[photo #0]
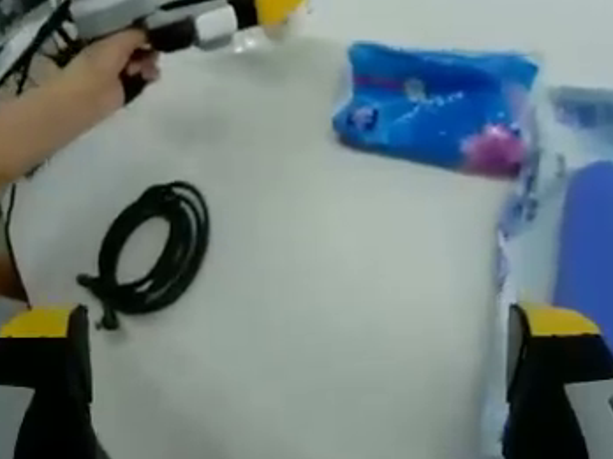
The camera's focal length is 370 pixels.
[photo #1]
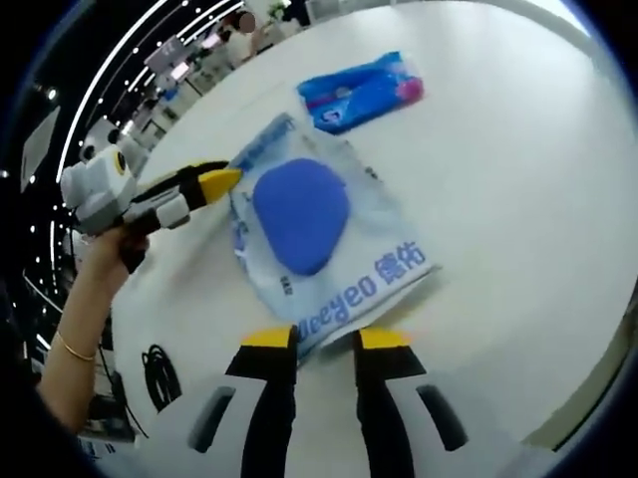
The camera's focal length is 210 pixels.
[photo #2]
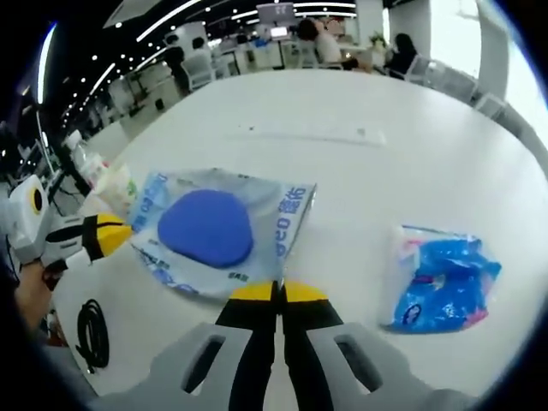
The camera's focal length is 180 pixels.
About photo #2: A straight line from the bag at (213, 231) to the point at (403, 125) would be 37.6 cm long.
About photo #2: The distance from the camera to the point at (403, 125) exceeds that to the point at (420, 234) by 12.9 cm.
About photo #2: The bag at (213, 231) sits 15.3 cm from the camera.
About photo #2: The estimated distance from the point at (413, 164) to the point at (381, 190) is 8.9 cm.
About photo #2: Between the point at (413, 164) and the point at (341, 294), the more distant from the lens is the point at (413, 164).
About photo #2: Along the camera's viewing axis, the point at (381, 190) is 18.9 cm out.
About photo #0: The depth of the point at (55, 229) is 34.1 cm.
